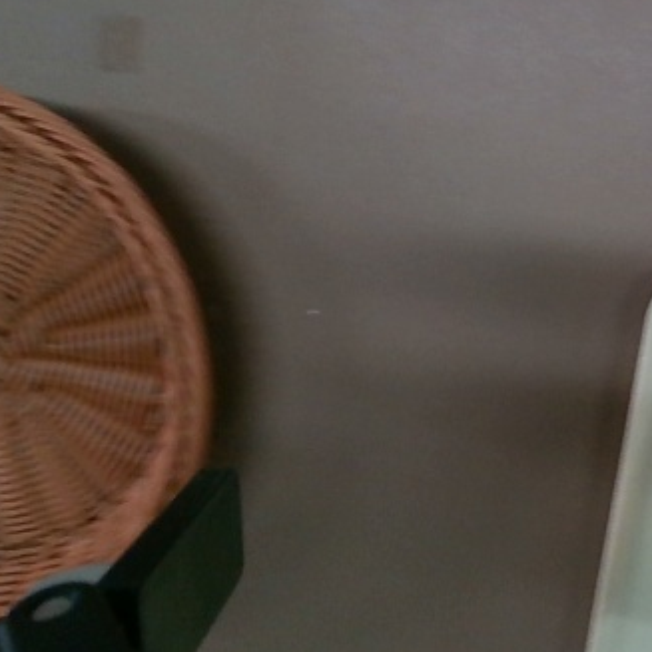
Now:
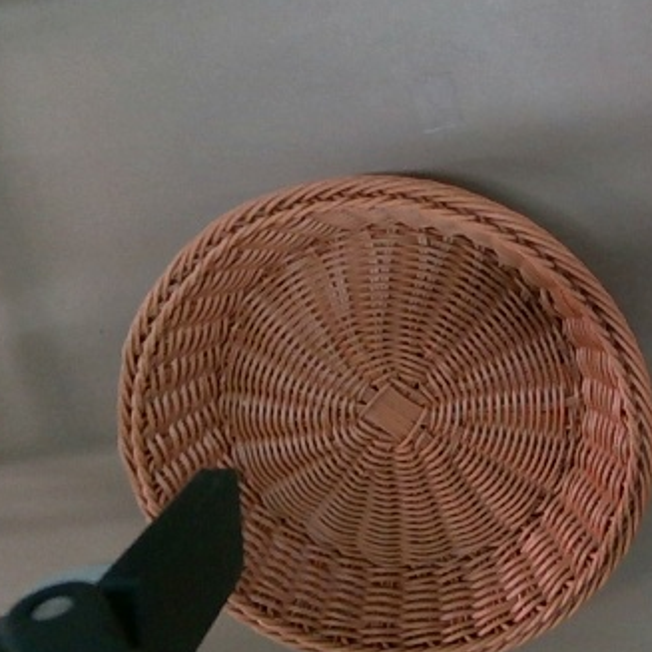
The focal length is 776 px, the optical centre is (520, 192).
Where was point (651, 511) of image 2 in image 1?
hidden
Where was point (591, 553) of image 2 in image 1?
hidden
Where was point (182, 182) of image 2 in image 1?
out of view
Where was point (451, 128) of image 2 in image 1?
[123, 71]
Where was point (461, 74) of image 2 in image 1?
[147, 18]
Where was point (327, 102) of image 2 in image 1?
[9, 9]
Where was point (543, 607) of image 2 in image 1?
hidden
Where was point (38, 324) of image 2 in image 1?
out of view
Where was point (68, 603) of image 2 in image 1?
on the gripper
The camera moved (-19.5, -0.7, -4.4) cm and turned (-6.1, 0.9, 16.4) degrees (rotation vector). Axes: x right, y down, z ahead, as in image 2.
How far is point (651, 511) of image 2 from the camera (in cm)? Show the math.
Match in image 1: hidden, so can't triangulate
Estimated depth: about 48.7 cm
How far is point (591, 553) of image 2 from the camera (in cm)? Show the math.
Match in image 1: hidden, so can't triangulate
Estimated depth: about 43.8 cm
